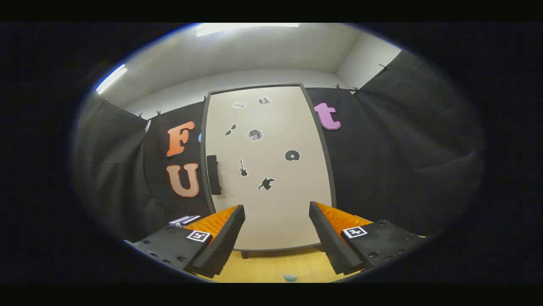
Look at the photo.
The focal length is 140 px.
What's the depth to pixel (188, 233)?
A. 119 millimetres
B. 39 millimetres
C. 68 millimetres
C.
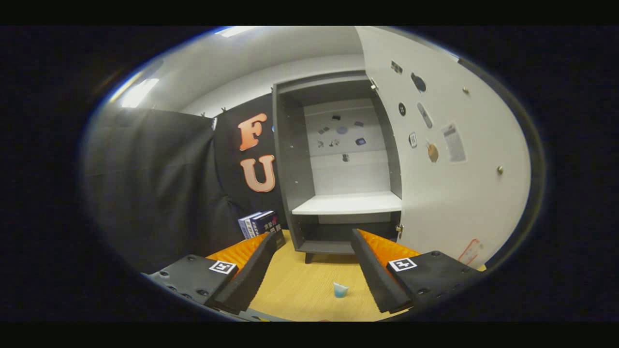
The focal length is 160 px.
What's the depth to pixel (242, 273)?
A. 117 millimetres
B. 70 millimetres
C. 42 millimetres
B.
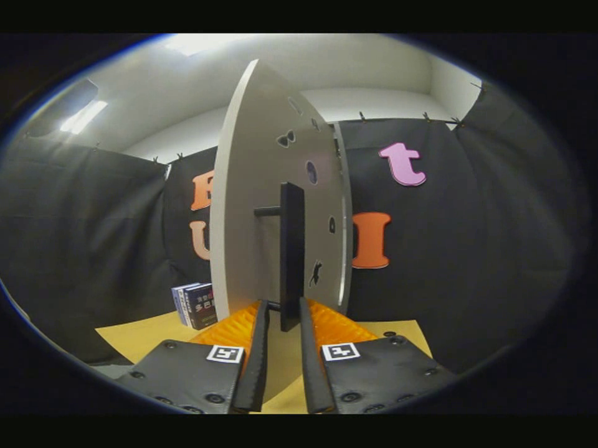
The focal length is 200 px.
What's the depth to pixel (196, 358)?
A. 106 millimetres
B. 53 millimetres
B.
